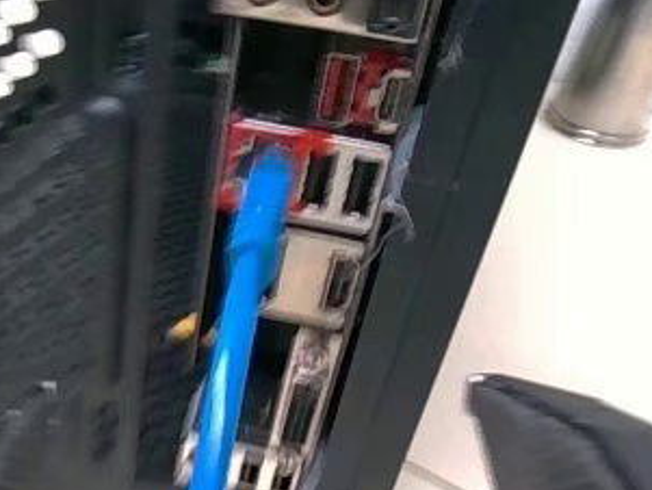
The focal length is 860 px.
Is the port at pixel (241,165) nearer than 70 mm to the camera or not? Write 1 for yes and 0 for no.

0

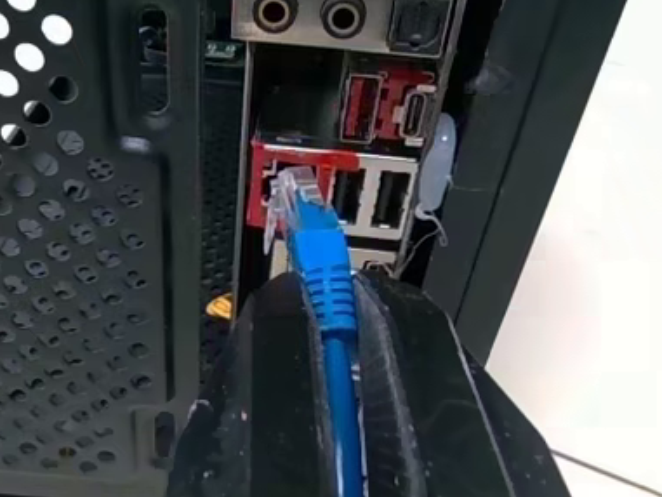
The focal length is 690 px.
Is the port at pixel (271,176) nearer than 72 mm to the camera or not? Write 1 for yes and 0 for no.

0

